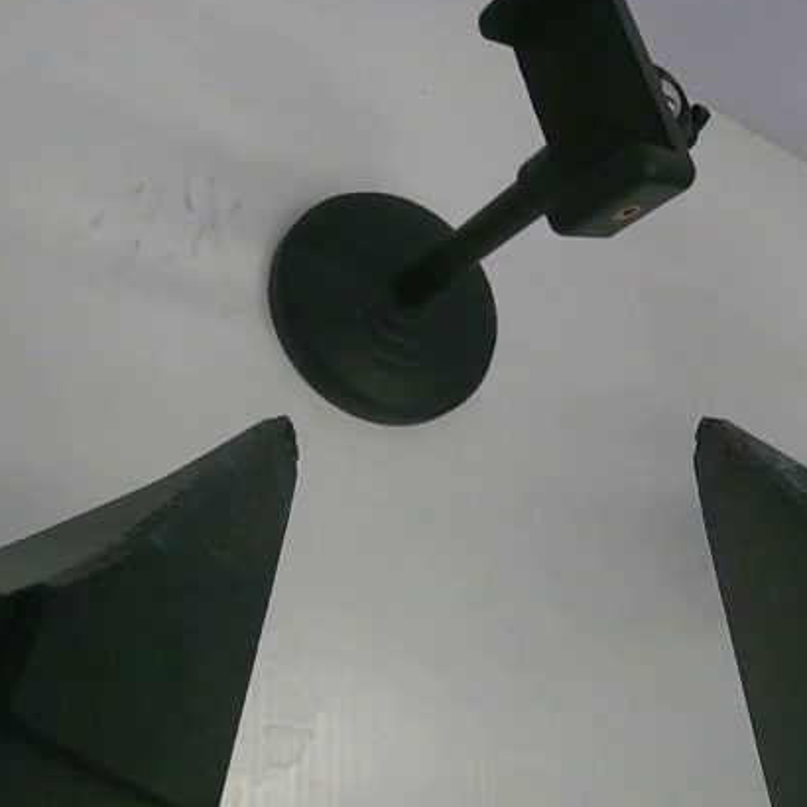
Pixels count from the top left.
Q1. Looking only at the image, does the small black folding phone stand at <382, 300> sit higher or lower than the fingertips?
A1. In the image, the small black folding phone stand at <382, 300> appears higher than the fingertips.

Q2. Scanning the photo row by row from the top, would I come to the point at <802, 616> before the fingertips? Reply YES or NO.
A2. NO.

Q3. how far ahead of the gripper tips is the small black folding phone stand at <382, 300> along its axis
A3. The small black folding phone stand at <382, 300>: 15.1 centimeters.

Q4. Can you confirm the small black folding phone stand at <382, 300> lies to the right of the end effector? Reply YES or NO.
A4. NO.

